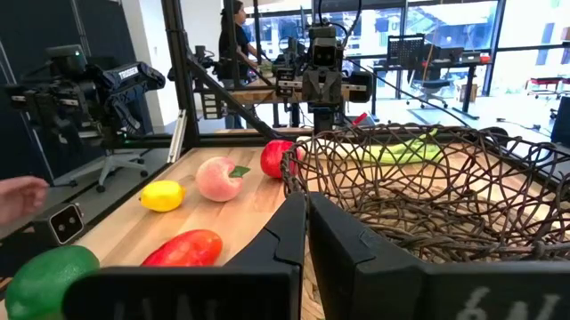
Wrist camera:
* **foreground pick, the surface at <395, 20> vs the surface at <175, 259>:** surface at <175, 259>
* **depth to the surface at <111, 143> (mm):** 828
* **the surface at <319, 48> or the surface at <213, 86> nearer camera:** surface at <319, 48>
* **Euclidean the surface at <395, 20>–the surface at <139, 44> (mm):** 3419
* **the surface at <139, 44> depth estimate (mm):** 3650
